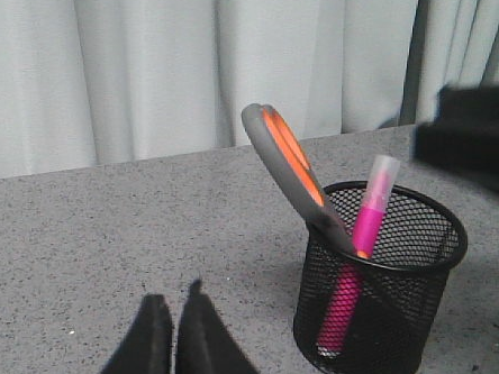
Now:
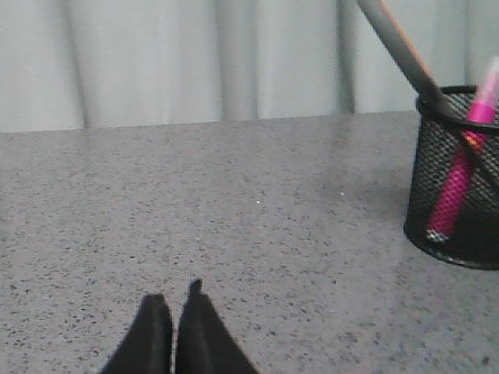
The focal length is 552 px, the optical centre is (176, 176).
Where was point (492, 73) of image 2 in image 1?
[381, 175]
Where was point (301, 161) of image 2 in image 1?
[183, 227]
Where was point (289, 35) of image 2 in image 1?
[162, 72]
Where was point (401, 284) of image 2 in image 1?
out of view
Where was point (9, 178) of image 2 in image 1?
out of view
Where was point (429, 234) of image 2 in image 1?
[320, 351]
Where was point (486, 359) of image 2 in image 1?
out of view
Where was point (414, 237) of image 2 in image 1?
[304, 349]
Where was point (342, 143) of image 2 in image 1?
[224, 195]
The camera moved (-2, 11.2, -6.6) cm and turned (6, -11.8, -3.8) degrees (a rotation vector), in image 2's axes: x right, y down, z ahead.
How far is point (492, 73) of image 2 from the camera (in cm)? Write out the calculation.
Same point in image 1: (381, 175)
Lens distortion: small
Corrected for the turn = (381, 175) rotated by (-6, 11.8, 3.8) degrees = (523, 255)
Disparity in y = 255 - 73 = 182 px
Pixels from centre = 255 - 176 = 79 px
Depth = (focal length * move down - pixels from centre * move ahead) / disparity = (552 * 11.2 - 79 * (-6.6)) / 182 = (6182.4 - (-521.4)) / 182 = 6703.8 / 182 = 36.8 cm
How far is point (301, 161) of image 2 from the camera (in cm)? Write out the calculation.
Same point in image 1: (183, 227)
Lens distortion: small
Corrected for the turn = (183, 227) rotated by (-6, 11.8, 3.8) degrees = (294, 292)
Disparity in y = 292 - 161 = 131 px
Pixels from centre = 292 - 176 = 116 px
Depth = (focal length * move down - pixels from centre * move ahead) / disparity = (552 * 11.2 - 116 * (-6.6)) / 131 = (6182.4 - (-765.6)) / 131 = 6948 / 131 = 53.0 cm
